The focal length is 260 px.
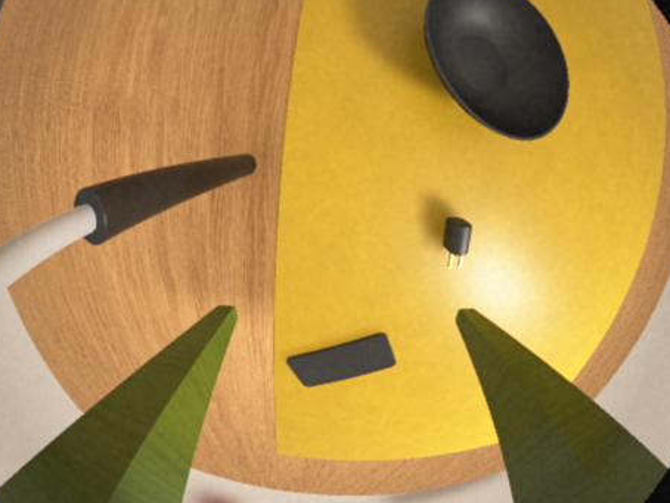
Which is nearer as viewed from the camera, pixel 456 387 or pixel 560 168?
pixel 560 168

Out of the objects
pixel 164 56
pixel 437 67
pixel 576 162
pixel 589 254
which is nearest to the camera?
pixel 437 67

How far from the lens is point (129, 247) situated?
107.9cm

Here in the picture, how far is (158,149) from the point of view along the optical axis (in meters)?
0.890

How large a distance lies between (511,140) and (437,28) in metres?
0.149

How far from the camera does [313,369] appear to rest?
1.149ft

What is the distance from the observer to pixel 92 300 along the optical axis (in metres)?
1.250

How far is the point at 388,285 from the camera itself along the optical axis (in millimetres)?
301

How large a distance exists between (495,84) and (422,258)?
22.2 centimetres

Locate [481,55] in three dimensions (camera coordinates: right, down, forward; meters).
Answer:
(0.163, -0.210, 0.188)

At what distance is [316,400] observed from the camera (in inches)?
15.62

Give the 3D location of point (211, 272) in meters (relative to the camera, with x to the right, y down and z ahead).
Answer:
(-0.590, 0.102, 1.129)

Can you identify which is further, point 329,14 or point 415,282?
point 415,282

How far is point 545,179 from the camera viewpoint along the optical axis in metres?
0.244

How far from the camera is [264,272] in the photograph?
3.692 feet

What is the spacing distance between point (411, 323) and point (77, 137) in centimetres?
178.6

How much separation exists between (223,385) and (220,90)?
5.734ft

